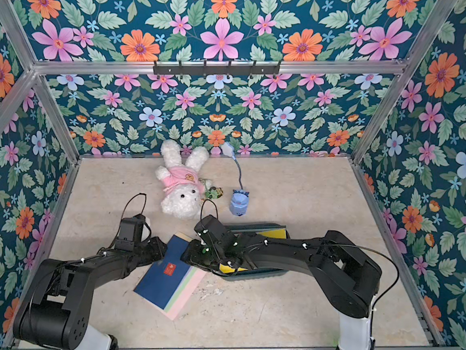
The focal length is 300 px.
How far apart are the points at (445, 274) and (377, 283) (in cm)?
50.3
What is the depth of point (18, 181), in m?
0.921
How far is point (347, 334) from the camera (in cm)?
60.3
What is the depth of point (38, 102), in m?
1.023
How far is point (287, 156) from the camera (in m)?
1.258
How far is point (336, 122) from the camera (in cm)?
114.4
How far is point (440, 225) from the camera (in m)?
0.856
